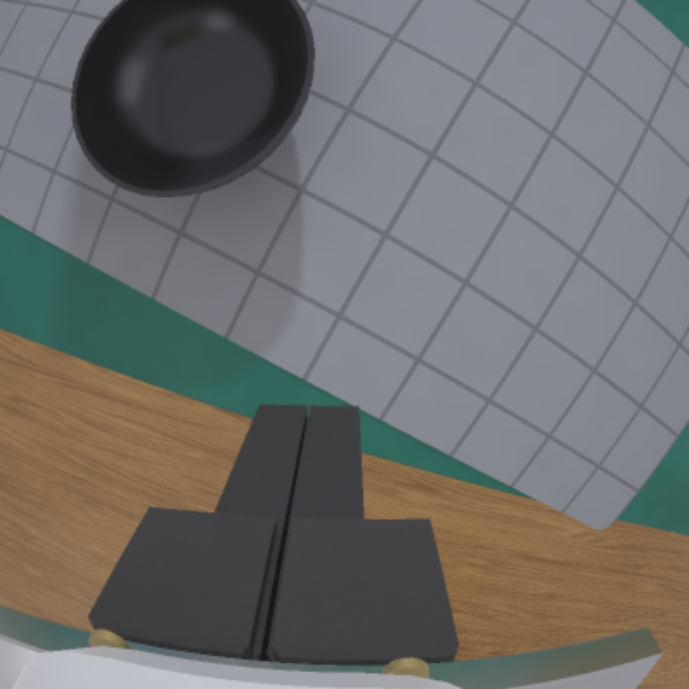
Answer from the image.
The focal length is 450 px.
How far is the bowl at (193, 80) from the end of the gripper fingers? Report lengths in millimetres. 211
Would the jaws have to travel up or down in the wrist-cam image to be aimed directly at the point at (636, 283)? up
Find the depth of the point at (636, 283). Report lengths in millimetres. 234
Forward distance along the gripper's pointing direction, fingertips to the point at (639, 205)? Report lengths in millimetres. 130
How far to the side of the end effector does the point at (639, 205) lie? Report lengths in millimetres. 189 to the right
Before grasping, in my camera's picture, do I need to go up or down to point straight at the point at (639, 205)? up
